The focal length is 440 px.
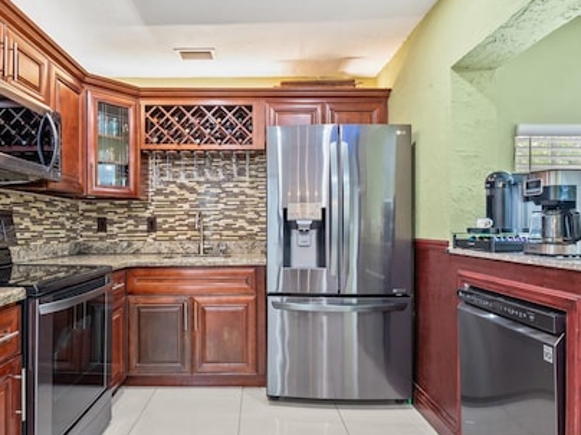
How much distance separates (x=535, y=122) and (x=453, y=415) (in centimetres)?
176

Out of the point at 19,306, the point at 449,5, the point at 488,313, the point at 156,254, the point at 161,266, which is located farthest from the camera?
the point at 156,254

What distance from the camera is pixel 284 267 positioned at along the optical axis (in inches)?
111

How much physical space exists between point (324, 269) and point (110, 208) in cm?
193

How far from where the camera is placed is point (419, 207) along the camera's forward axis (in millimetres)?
2847

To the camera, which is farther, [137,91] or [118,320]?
[137,91]

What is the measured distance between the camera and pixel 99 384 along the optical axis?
2.23 metres

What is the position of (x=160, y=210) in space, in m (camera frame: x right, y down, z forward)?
(-1.10, -0.06, 3.64)

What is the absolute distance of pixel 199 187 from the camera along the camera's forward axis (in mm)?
3674

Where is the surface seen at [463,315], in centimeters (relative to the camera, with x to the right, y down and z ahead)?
(81, 47, 215)

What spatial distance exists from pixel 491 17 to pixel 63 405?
2.52 meters

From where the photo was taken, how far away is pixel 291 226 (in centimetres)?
283

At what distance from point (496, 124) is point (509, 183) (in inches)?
19.7

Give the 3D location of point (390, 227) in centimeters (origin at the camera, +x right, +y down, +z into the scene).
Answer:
(61, 7, 280)

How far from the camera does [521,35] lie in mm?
2097

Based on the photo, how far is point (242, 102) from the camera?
3409 millimetres

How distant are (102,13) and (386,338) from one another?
8.69 ft

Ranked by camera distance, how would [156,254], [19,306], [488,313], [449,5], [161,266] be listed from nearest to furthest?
[19,306] < [488,313] < [449,5] < [161,266] < [156,254]

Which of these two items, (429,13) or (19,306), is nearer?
(19,306)

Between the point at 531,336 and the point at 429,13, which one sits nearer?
the point at 531,336

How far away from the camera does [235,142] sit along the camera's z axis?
3.43 m

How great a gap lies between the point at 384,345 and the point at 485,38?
5.86 feet

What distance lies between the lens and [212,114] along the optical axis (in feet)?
11.2
